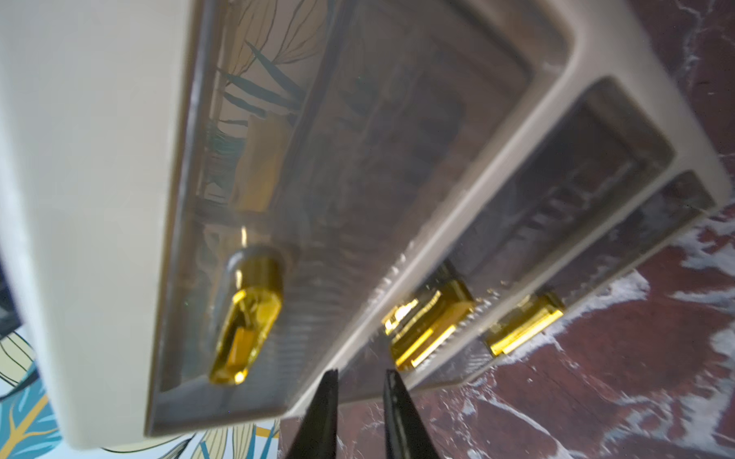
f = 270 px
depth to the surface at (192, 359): 9.2 cm
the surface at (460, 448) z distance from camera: 24.2 cm
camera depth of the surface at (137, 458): 51.9 cm
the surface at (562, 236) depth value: 11.5 cm
